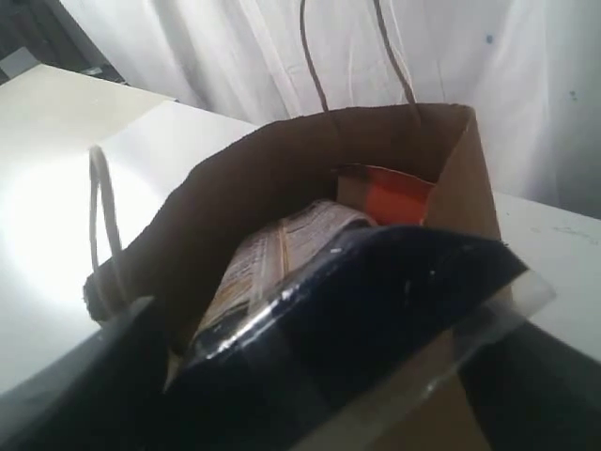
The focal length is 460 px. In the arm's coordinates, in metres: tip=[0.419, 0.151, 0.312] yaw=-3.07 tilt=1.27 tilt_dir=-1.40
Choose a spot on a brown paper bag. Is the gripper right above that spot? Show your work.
Brown paper bag: at (272, 173)
Going straight down, the gripper lands: below the image
Gap right in the image ≈ -0.054 m
Gap up in the image ≈ 0.241 m
Image right, in the arm's axes = (cos(yaw), sin(yaw)) = (cos(-3.07), sin(-3.07)) = (-0.997, -0.072)
Image up, in the arm's axes = (-sin(yaw), cos(yaw)) = (0.072, -0.997)
Move = gap right · image right + gap up · image up = -0.054 · (-0.997, -0.072) + 0.241 · (0.072, -0.997) = (0.071, -0.236) m
New position = tip + move = (0.419, 0.151) + (0.071, -0.236) = (0.490, -0.085) m
Distance to move = √(0.071² + (-0.236)²) = 0.246 m
Lined up (within 0.02 m)? 0.246 ≥ 0.02, so no
